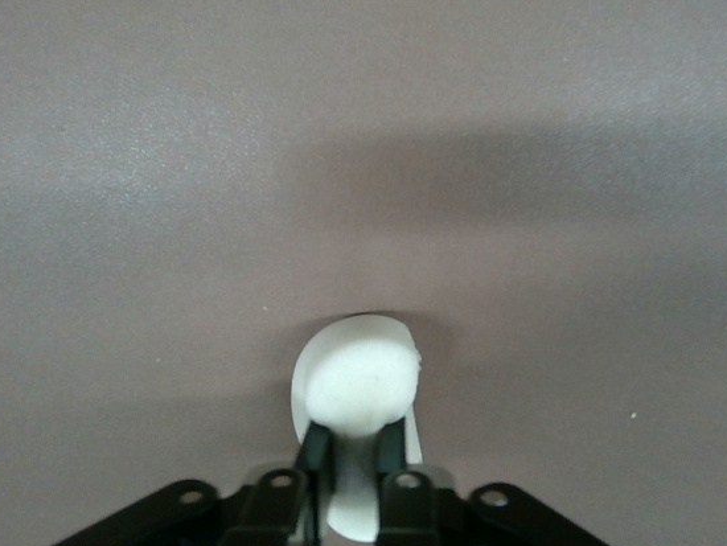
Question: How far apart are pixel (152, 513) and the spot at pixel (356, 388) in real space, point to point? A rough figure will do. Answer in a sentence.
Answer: The straight-line distance between pixel (152, 513) and the spot at pixel (356, 388) is 6 centimetres.

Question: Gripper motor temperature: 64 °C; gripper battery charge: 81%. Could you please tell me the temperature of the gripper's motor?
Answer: The gripper's motor temperature is 64 °C.

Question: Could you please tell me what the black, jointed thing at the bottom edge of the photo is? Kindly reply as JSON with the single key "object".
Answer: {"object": "gripper"}

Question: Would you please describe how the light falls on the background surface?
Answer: The light is uneven, with soft bright patches and darker shadows across the surface.

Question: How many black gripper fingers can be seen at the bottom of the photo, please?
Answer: Two fingers

